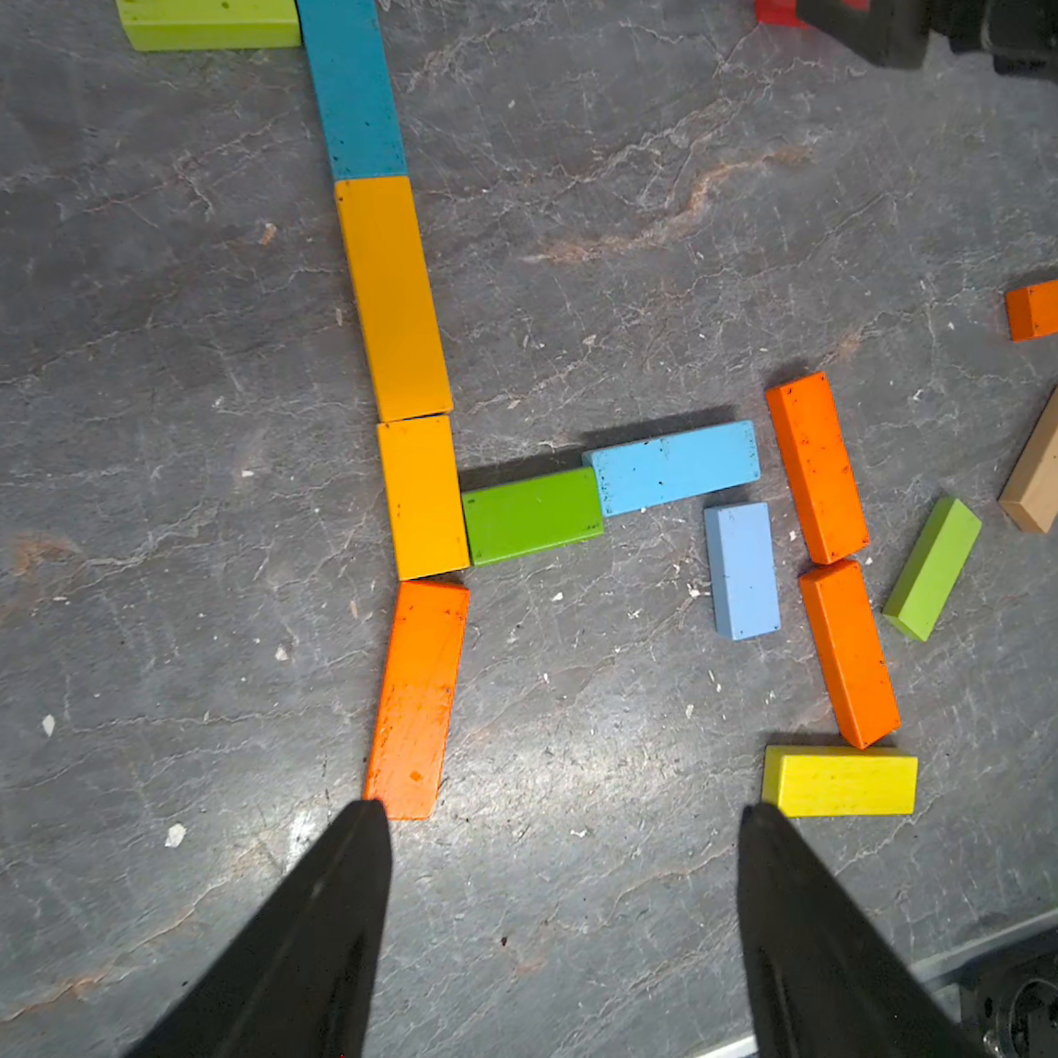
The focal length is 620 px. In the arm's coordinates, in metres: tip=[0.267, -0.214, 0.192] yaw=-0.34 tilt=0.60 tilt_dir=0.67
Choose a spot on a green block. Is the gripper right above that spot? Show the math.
Green block: pixel (535, 515)
Where the gripper would land: (422, 634)
Gap right in the image ≈ 0.048 m
Gap up in the image ≈ 0.045 m
Image right, in the arm's axes = (cos(yaw), sin(yaw)) = (cos(-0.34), sin(-0.34)) = (0.943, -0.333)
Image up, in the arm's axes = (-sin(yaw), cos(yaw)) = (0.333, 0.943)
Move = gap right · image right + gap up · image up = 0.048 · (0.943, -0.333) + 0.045 · (0.333, 0.943) = (0.060, 0.026) m
Target = tip + move = (0.267, -0.214) + (0.060, 0.026) = (0.327, -0.188) m
Distance to move = √(0.060² + 0.026²) = 0.065 m
Lined up (within 0.02 m)? 0.065 ≥ 0.02, so no
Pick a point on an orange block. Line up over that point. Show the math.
Orange block: pixel (431, 603)
Where the gripper would land: (422, 634)
Gap right in the image ≈ 0.003 m
Gap up in the image ≈ 0.012 m
Image right, in the arm's axes = (cos(yaw), sin(yaw)) = (cos(-0.34), sin(-0.34)) = (0.943, -0.333)
Image up, in the arm's axes = (-sin(yaw), cos(yaw)) = (0.333, 0.943)
Move = gap right · image right + gap up · image up = 0.003 · (0.943, -0.333) + 0.012 · (0.333, 0.943) = (0.007, 0.010) m
Target = tip + move = (0.267, -0.214) + (0.007, 0.010) = (0.274, -0.204) m
Distance to move = √(0.007² + 0.010²) = 0.012 m
Lined up before the move (within 0.02 m)? 0.012 < 0.02, so yes
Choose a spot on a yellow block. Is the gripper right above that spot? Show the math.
Yellow block: pixel (376, 203)
Where the gripper would land: (422, 634)
Gap right in the image ≈ -0.019 m
Gap up in the image ≈ 0.161 m
Image right, in the arm's axes = (cos(yaw), sin(yaw)) = (cos(-0.34), sin(-0.34)) = (0.943, -0.333)
Image up, in the arm's axes = (-sin(yaw), cos(yaw)) = (0.333, 0.943)
Move = gap right · image right + gap up · image up = -0.019 · (0.943, -0.333) + 0.161 · (0.333, 0.943) = (0.036, 0.158) m
Target = tip + move = (0.267, -0.214) + (0.036, 0.158) = (0.303, -0.056) m
Distance to move = √(0.036² + 0.158²) = 0.162 m
Lined up (within 0.02 m)? 0.162 ≥ 0.02, so no
